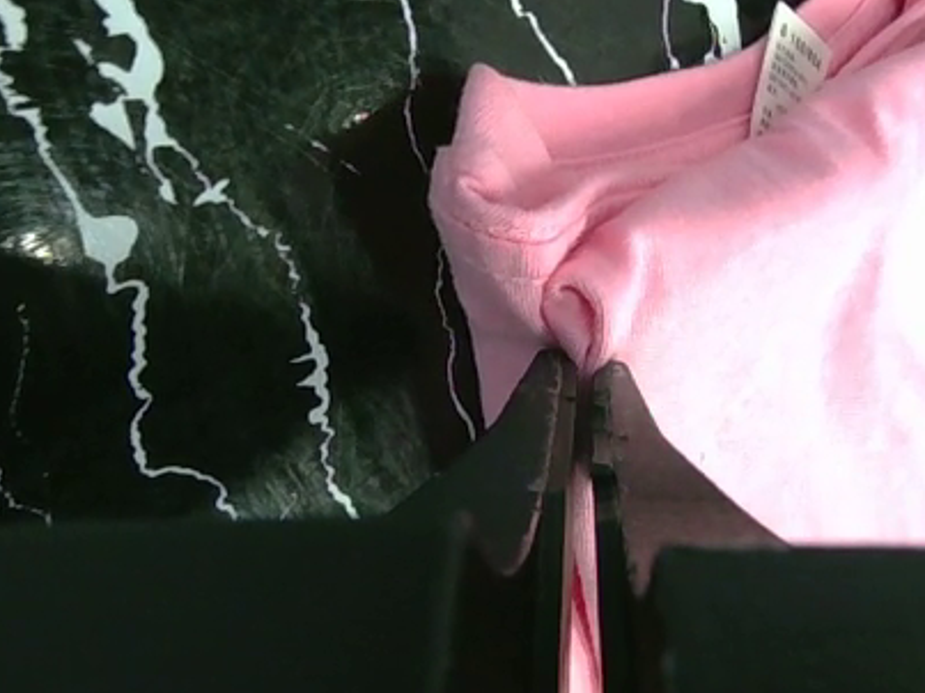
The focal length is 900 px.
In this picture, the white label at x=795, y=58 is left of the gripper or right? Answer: right
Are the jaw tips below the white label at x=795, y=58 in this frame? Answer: yes
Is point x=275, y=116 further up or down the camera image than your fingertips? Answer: up
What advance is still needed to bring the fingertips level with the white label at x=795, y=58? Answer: ~9.5 cm
